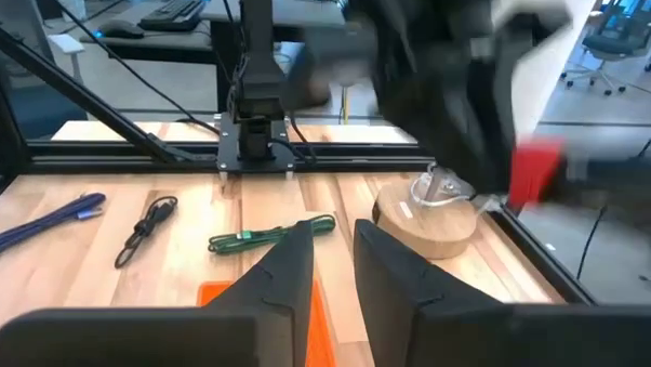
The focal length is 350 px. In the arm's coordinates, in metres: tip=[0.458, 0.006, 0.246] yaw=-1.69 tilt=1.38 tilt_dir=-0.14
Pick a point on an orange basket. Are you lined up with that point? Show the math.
Orange basket: at (316, 350)
Spot straight below the gripper: below the picture
Gap right in the picture ≈ 0.022 m
Gap up in the picture ≈ 0.097 m
Picture right, in the arm's axes = (cos(yaw), sin(yaw)) = (cos(-1.69), sin(-1.69)) = (-0.119, -0.993)
Picture up, in the arm's axes = (-sin(yaw), cos(yaw)) = (0.993, -0.119)
Move = gap right × picture right + gap up × picture up = 0.022 × (-0.119, -0.993) + 0.097 × (0.993, -0.119) = (0.094, -0.033) m
Goal = tip + move = (0.458, 0.006) + (0.094, -0.033) = (0.552, -0.027) m
Length of the move = √(0.094² + (-0.033)²) = 0.100 m
Lined up (within 0.02 m)? 0.100 ≥ 0.02, so no
